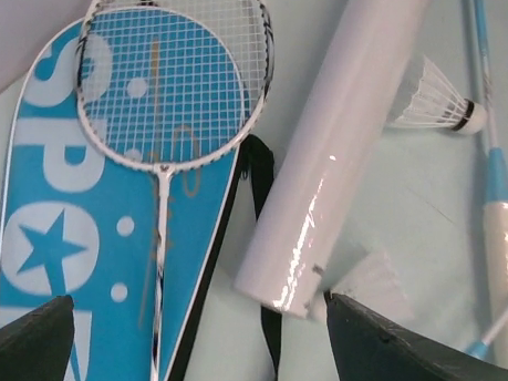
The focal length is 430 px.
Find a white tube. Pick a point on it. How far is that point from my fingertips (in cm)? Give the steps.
Where the fingertips would meet: pixel (201, 304), depth ~ 14.9 cm
White tube: pixel (355, 85), depth ~ 33.4 cm
Forward = object depth - fingertip depth = 33.4 - 14.9 = 18.5 cm
Right of the fingertips ~ 11.8 cm
Down from the fingertips ~ -14.7 cm
Straight-line distance = sqrt(forward**2 + right**2 + down**2) = sqrt(18.5**2 + 11.8**2 + (-14.7)**2) = 26.4 cm
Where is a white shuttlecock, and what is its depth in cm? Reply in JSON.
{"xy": [427, 102], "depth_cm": 34.2}
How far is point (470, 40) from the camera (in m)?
0.38
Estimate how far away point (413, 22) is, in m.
0.34
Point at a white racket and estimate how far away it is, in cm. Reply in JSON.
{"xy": [176, 55], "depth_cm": 41.7}
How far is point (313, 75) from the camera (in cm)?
40.7
